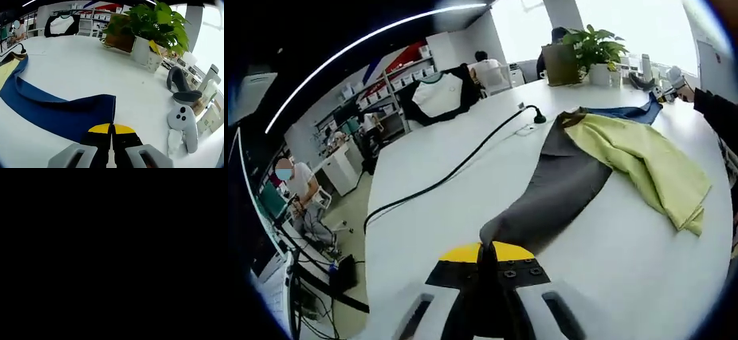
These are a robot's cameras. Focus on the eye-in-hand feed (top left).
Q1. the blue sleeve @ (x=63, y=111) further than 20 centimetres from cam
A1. no

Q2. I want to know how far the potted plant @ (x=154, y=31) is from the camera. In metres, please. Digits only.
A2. 0.288

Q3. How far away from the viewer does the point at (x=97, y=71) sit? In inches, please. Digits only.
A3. 10.4

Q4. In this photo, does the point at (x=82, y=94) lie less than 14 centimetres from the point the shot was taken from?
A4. no

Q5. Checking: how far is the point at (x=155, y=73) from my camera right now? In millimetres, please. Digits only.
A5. 377

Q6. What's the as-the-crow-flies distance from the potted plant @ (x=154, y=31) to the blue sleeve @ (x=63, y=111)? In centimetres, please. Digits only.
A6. 41.1

